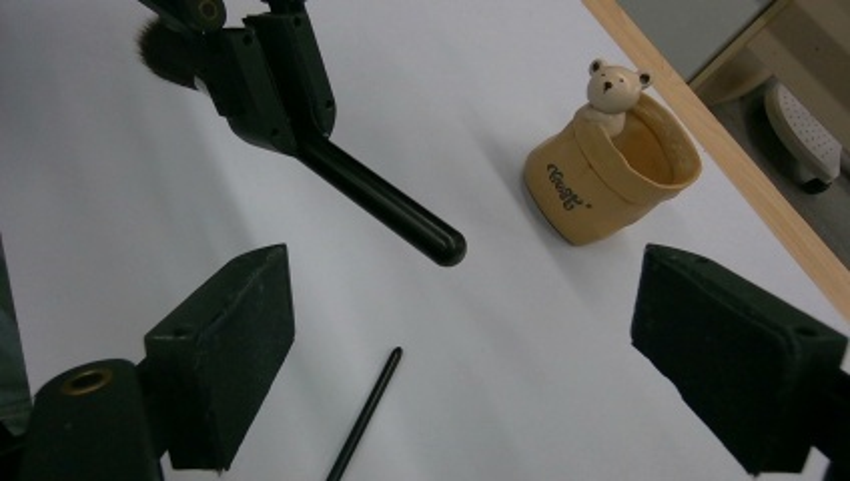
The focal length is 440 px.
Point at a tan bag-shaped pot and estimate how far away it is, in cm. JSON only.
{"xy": [600, 177], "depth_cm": 25.1}
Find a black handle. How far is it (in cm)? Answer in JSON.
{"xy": [419, 227], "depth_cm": 13.1}
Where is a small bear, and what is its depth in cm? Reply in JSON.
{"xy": [614, 85], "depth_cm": 23.0}
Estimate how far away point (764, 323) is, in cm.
6.7
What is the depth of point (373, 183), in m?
0.138
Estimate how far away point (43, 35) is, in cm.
25.3
